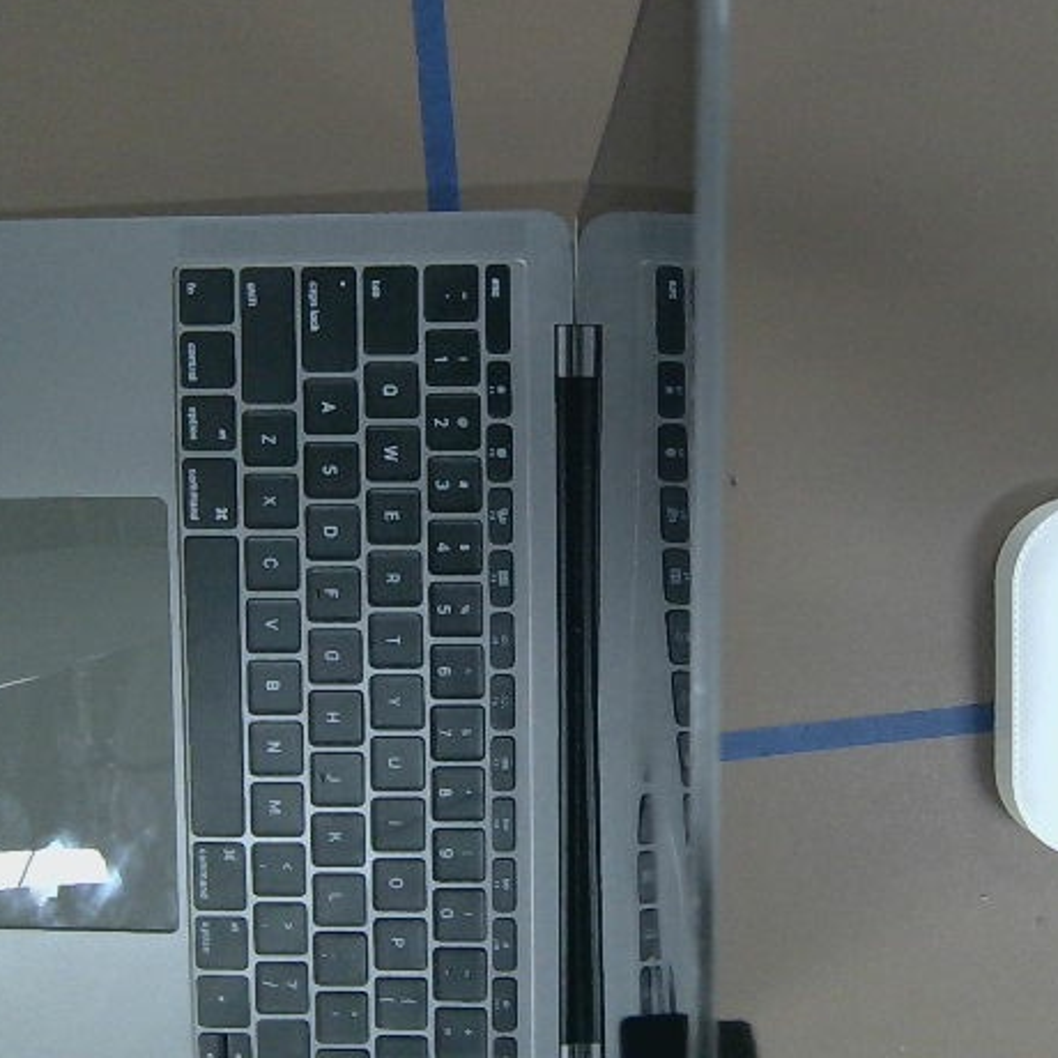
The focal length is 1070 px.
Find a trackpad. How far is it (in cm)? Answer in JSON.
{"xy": [35, 596], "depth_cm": 33.5}
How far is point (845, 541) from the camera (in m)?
0.355
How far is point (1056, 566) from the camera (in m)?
0.353
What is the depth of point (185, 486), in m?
0.332
